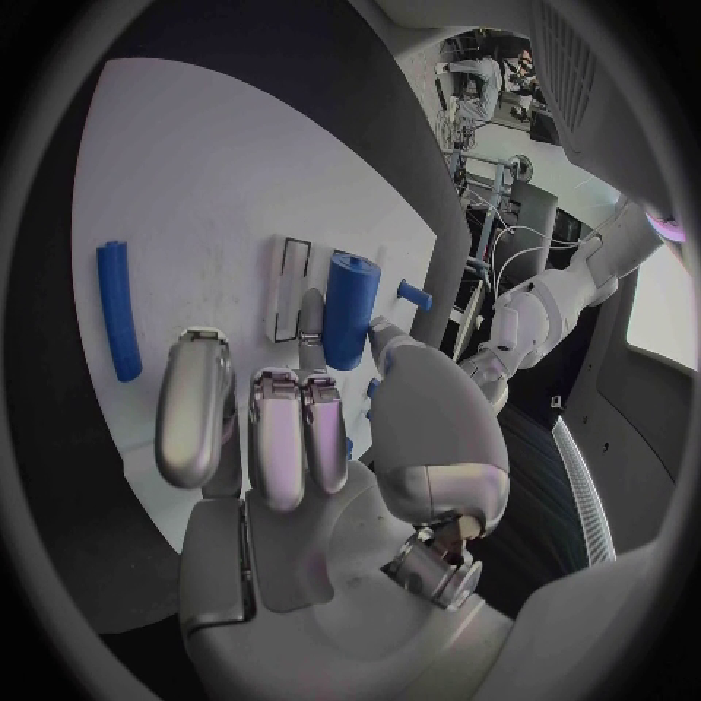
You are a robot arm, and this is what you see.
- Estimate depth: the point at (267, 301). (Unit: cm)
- Looks like 12.4 cm.
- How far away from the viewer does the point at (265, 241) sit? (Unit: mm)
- 107 mm from the camera.
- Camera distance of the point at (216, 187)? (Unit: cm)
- Roughly 7.5 cm from the viewpoint.
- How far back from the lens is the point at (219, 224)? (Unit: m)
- Roughly 0.083 m from the viewpoint.
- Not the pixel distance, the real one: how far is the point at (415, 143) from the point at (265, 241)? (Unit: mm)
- My estimate is 204 mm.
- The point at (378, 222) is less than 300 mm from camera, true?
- Yes
